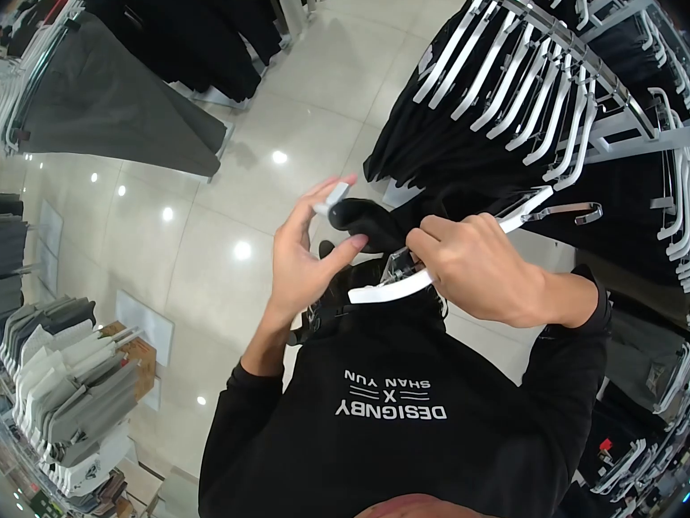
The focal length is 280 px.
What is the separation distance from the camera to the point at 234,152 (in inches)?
57.64

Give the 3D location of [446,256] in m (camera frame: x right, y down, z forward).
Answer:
(0.071, -0.002, 0.183)

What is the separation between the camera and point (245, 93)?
1.182 m

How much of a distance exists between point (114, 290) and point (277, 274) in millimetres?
2184

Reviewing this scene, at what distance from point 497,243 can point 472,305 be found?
0.052 m

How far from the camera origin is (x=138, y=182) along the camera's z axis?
1469 mm

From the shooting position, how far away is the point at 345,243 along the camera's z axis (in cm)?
26.6

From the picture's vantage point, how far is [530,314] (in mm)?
190

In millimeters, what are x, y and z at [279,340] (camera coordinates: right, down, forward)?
(-84, 104, 334)

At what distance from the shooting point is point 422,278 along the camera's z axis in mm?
204

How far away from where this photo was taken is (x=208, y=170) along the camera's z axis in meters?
1.150

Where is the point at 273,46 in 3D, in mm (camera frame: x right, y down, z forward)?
(-371, -1151, 1112)

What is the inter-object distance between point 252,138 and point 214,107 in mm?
414

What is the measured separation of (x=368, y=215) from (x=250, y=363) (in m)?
0.263

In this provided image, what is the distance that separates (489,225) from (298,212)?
0.595 feet

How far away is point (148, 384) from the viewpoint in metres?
1.567

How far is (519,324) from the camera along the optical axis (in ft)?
0.635
